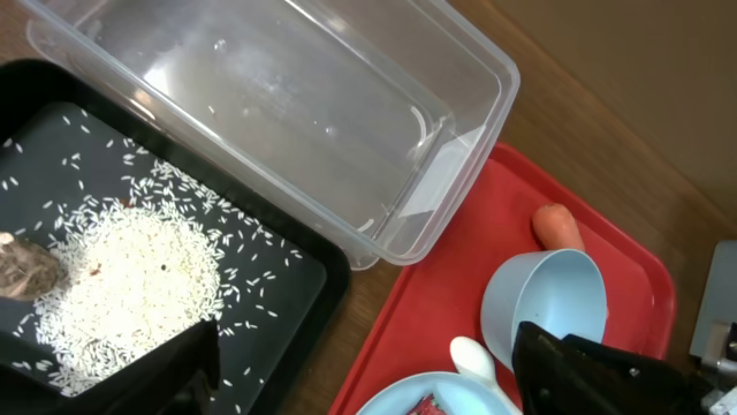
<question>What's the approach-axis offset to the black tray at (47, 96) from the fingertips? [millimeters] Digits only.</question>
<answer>207</answer>
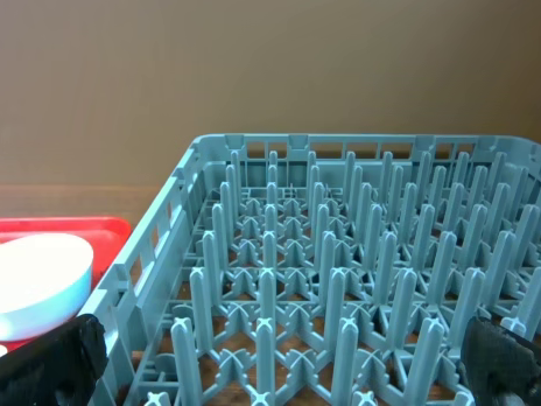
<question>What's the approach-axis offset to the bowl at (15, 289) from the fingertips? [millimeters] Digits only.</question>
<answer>204</answer>
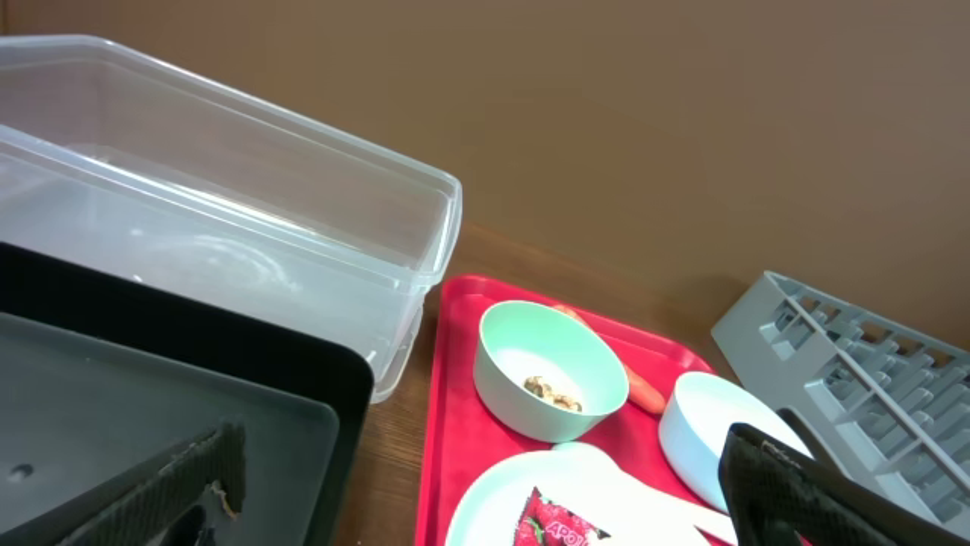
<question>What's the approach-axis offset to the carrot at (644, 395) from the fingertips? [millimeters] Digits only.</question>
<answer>262</answer>
